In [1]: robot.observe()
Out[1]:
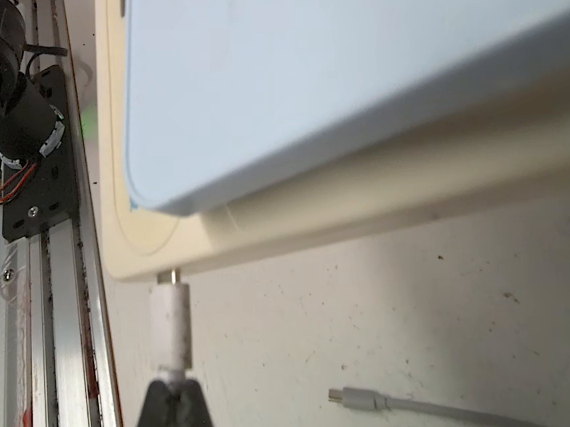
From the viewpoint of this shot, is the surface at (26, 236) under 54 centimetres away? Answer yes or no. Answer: Yes.
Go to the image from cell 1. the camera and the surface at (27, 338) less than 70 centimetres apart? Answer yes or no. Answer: Yes.
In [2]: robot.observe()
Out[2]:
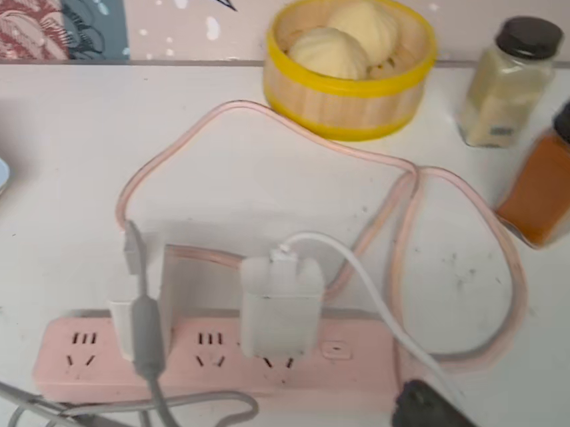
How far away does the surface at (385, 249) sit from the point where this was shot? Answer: Around 39.8 centimetres.
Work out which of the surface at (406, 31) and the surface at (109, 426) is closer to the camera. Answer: The surface at (109, 426).
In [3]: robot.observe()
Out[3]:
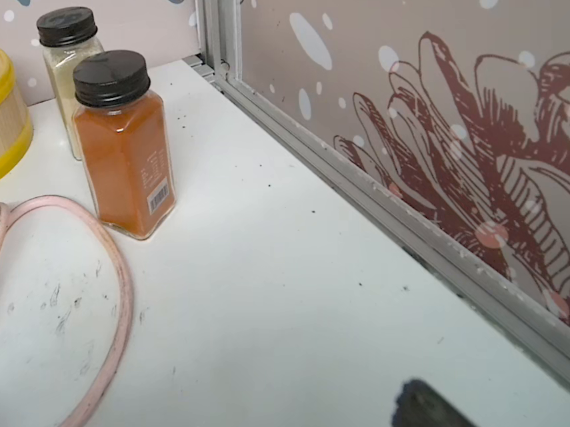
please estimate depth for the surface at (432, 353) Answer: Around 25.1 centimetres.
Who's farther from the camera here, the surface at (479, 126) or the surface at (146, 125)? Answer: The surface at (479, 126).
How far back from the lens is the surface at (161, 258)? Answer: Around 27.5 centimetres.
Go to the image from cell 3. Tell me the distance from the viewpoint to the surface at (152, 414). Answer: Around 21.2 centimetres.
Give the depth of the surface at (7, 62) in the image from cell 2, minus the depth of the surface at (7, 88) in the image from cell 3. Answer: 23.3 centimetres.
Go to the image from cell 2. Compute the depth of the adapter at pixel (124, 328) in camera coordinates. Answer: Around 25.8 centimetres.
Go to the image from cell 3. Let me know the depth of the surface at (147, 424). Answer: Around 20.9 centimetres.
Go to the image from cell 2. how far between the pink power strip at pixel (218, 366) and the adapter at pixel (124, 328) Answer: Around 6.7 centimetres.
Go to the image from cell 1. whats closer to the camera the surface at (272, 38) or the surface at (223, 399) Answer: The surface at (272, 38).
